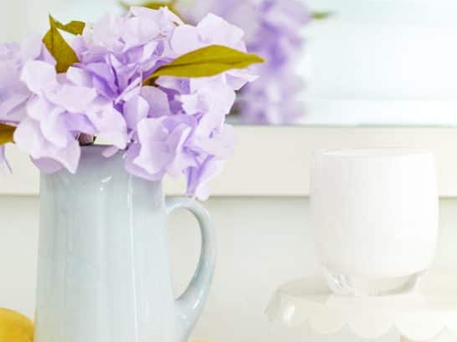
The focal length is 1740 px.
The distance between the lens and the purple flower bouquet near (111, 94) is 1.18 meters.
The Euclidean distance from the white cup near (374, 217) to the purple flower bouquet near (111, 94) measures 0.20 meters.
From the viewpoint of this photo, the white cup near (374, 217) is 1.21 meters away.
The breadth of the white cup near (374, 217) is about 0.09 meters.
